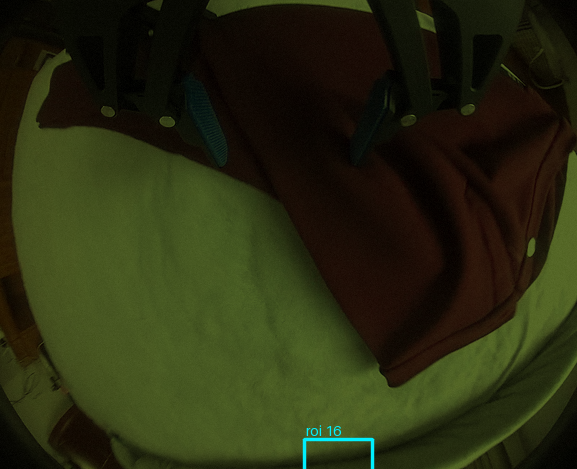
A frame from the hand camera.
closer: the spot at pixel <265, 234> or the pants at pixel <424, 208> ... The pants at pixel <424, 208>.
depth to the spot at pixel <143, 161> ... 17.7 cm.
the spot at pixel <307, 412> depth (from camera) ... 20.7 cm.
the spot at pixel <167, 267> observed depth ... 19.5 cm.
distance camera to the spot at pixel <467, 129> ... 12.2 cm.
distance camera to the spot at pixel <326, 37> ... 13.0 cm.
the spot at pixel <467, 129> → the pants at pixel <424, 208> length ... 8.2 cm.
